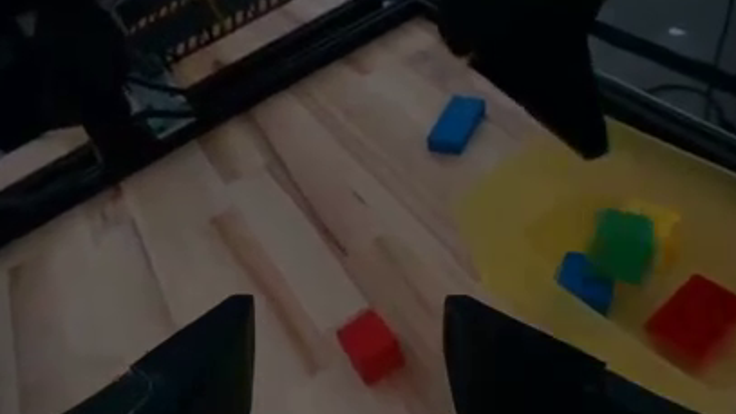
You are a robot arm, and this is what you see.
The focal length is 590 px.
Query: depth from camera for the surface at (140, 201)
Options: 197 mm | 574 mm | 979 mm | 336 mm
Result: 574 mm
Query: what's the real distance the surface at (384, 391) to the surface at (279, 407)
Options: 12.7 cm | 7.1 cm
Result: 7.1 cm
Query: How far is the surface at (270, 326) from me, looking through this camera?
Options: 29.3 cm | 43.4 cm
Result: 43.4 cm
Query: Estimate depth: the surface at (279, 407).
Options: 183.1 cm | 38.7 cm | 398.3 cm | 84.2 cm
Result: 38.7 cm
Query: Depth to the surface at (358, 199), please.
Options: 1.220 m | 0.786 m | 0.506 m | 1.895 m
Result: 0.506 m
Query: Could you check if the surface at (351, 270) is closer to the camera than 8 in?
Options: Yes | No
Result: No
